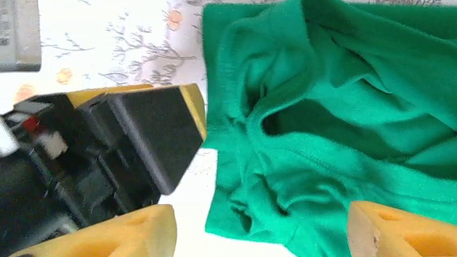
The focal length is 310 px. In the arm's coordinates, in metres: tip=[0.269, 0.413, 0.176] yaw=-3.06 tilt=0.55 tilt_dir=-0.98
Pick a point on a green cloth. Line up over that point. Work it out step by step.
Green cloth: pixel (342, 102)
Spot straight below the gripper: (309, 159)
Offset right in the picture ≈ 0.020 m
Offset up in the picture ≈ 0.036 m
Picture right, in the arm's axes = (cos(yaw), sin(yaw)) = (cos(-3.06), sin(-3.06)) = (-0.997, -0.082)
Picture up, in the arm's axes = (-sin(yaw), cos(yaw)) = (0.082, -0.997)
Move = offset right × picture right + offset up × picture up = 0.020 × (-0.997, -0.082) + 0.036 × (0.082, -0.997) = (-0.017, -0.038) m
New position = tip + move = (0.269, 0.413) + (-0.017, -0.038) = (0.252, 0.375) m
Length of the move = √((-0.017)² + (-0.038)²) = 0.042 m
Lined up before the move (within 0.02 m)? 0.042 ≥ 0.02, so no
